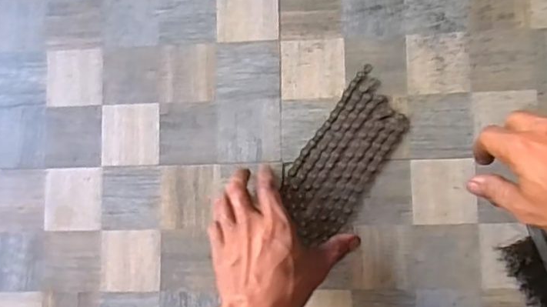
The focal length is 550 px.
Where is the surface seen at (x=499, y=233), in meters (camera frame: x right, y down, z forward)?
(0.229, 0.081, 0.552)

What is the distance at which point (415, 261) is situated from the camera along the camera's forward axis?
55.9 cm

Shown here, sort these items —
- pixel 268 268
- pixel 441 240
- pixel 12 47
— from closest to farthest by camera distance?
pixel 268 268 < pixel 441 240 < pixel 12 47

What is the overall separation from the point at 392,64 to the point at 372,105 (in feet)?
0.166

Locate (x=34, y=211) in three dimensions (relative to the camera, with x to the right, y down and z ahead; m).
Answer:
(-0.262, 0.063, 0.598)

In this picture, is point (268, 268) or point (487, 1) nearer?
point (268, 268)

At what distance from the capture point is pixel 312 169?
0.576m

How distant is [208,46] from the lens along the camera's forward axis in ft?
1.978

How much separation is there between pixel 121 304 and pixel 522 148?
42.2 cm

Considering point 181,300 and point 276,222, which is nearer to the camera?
point 276,222

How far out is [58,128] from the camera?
0.602m

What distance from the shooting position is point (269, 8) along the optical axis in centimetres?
60.1

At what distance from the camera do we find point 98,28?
61.2cm

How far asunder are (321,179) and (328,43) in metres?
0.148

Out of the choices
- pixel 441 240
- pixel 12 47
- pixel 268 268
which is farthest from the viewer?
pixel 12 47

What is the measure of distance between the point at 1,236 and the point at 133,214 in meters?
0.148

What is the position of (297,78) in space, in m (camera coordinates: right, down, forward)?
(0.026, -0.081, 0.589)

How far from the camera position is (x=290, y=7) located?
599 millimetres

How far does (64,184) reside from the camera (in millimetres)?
600

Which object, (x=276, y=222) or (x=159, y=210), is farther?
(x=159, y=210)

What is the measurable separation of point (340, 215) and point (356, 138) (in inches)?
3.28

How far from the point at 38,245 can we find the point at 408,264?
39.7cm

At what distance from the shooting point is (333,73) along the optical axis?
0.587m
